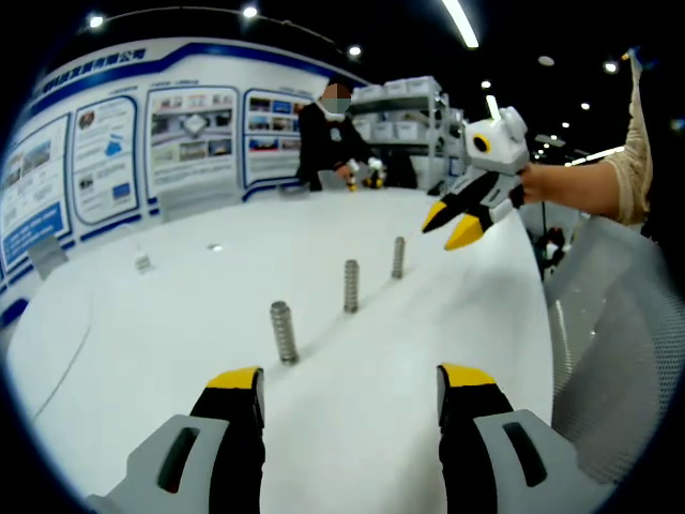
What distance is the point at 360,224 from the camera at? Roughly 59.9 centimeters from the viewpoint.
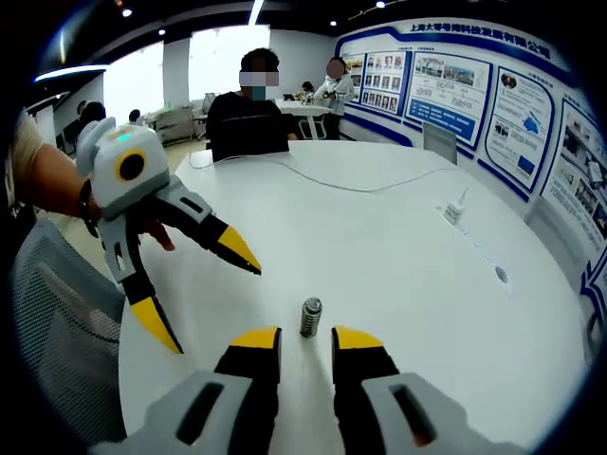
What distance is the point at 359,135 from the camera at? Roughly 330.6 centimeters from the viewpoint.
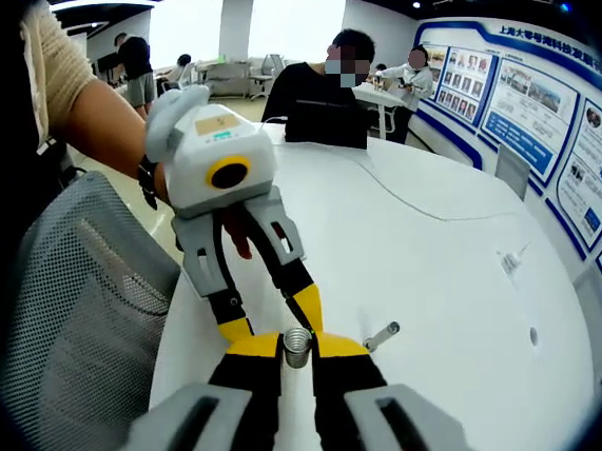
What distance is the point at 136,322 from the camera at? Roughly 19.7 centimeters from the viewpoint.
